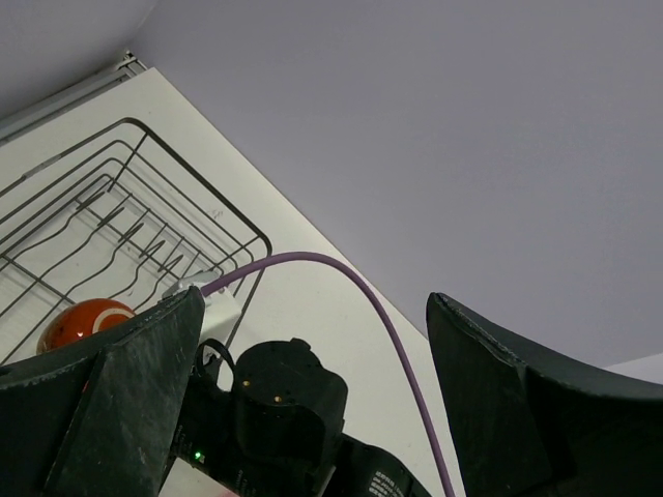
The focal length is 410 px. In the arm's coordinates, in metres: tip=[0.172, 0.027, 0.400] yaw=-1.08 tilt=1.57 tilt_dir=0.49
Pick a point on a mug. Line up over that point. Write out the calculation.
Mug: pixel (83, 321)
Spot straight below the gripper: left of the image
Gap right in the image ≈ -0.013 m, after correcting for the viewing angle (in raw pixels, the point is right of the landing spot)
Gap up in the image ≈ 0.083 m
Image right, in the arm's axes = (cos(yaw), sin(yaw)) = (cos(-1.08), sin(-1.08)) = (0.471, -0.882)
Image up, in the arm's axes = (-sin(yaw), cos(yaw)) = (0.882, 0.471)
Move = gap right × image right + gap up × image up = -0.013 × (0.471, -0.882) + 0.083 × (0.882, 0.471) = (0.067, 0.051) m
New position = tip + move = (0.172, 0.027) + (0.067, 0.051) = (0.239, 0.078) m
Distance to move = √(0.067² + 0.051²) = 0.084 m
Lined up to begin with (within 0.02 m)? 0.084 ≥ 0.02, so no
